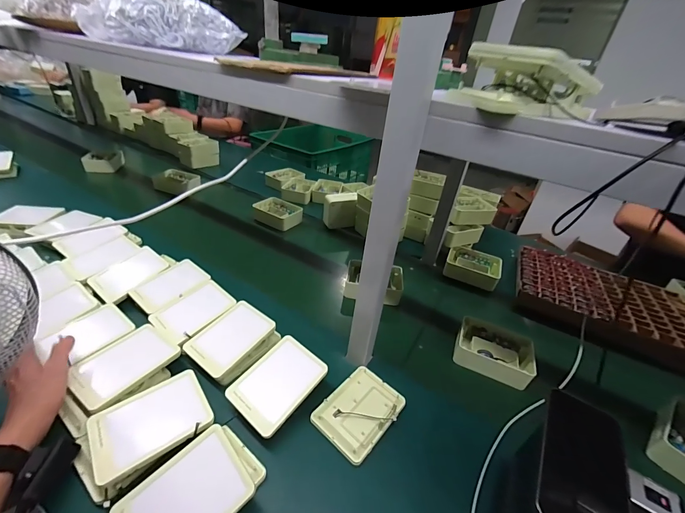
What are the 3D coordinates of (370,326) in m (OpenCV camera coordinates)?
(0.047, 0.118, 0.516)

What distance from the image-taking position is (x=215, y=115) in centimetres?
182.6

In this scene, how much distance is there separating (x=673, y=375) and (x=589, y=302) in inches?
7.94

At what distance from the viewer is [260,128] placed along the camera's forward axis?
6.046 feet

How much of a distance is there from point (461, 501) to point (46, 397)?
576 mm

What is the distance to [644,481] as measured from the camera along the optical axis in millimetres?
319

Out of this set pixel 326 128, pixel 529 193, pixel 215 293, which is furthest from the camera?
pixel 529 193

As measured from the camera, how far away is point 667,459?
0.48m

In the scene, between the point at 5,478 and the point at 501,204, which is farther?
the point at 501,204

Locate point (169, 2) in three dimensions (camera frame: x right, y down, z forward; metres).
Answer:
(-0.370, -0.544, 0.655)

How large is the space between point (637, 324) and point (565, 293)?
15.1 centimetres

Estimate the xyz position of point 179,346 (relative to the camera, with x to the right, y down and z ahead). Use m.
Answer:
(-0.277, 0.153, 0.519)

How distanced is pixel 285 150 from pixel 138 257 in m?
1.00

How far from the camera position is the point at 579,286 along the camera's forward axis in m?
0.81

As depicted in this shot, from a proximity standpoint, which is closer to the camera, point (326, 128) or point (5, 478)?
point (5, 478)

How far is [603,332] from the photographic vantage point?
72.5 cm

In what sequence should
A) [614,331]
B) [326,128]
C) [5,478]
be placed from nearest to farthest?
[5,478], [614,331], [326,128]

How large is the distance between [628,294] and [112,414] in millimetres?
1130

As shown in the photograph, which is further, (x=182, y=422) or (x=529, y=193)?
(x=529, y=193)

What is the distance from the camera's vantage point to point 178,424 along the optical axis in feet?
1.38

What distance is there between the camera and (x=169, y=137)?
4.439 ft

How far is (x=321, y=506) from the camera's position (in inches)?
15.87

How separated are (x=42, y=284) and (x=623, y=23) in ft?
9.06
